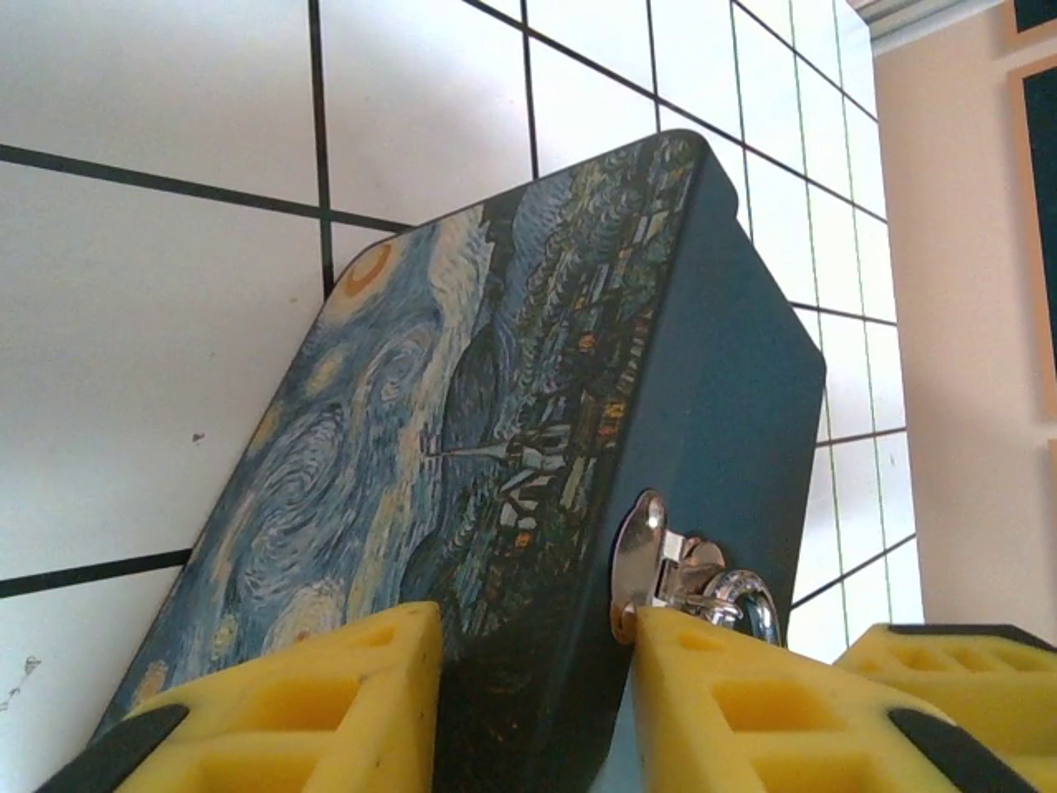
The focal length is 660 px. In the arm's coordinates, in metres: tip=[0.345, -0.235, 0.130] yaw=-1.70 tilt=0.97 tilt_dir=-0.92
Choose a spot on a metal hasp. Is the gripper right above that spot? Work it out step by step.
Metal hasp: at (666, 569)
Where the gripper would land: (535, 638)
Gap right in the picture ≈ 0.022 m
Gap up in the picture ≈ 0.009 m
Picture right, in the arm's axes = (cos(yaw), sin(yaw)) = (cos(-1.70), sin(-1.70)) = (-0.129, -0.992)
Picture up, in the arm's axes = (-sin(yaw), cos(yaw)) = (0.992, -0.129)
Move = gap right · picture right + gap up · picture up = 0.022 · (-0.129, -0.992) + 0.009 · (0.992, -0.129) = (0.006, -0.023) m
New position = tip + move = (0.345, -0.235) + (0.006, -0.023) = (0.351, -0.258) m
Distance to move = √(0.006² + (-0.023)²) = 0.024 m
Lined up (within 0.02 m)? 0.024 ≥ 0.02, so no
